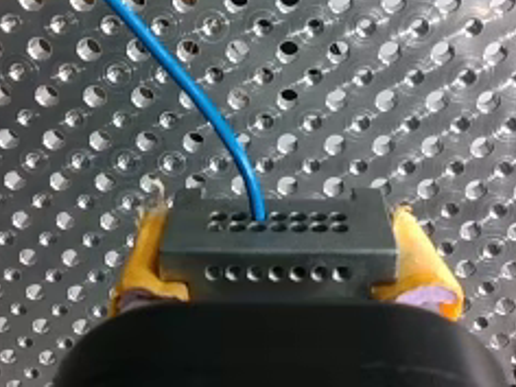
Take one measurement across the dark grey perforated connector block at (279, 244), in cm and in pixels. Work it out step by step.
Real span ≈ 3.9 cm
Edges: (162, 246), (394, 244)
Span in pixels = √((394 - 162)² + (246 - 244)²) = 232 px
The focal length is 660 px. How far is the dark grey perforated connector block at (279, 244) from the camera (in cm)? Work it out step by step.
Distance = focal length · real span / span in pixels = 660 · 3.9 / 232 = 11.1 cm
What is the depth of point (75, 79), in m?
0.272
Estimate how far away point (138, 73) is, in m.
0.269
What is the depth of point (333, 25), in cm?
25.6
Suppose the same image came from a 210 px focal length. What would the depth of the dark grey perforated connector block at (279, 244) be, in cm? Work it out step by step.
Distance = focal length · real span / span in pixels = 210 · 3.9 / 232 = 3.5 cm
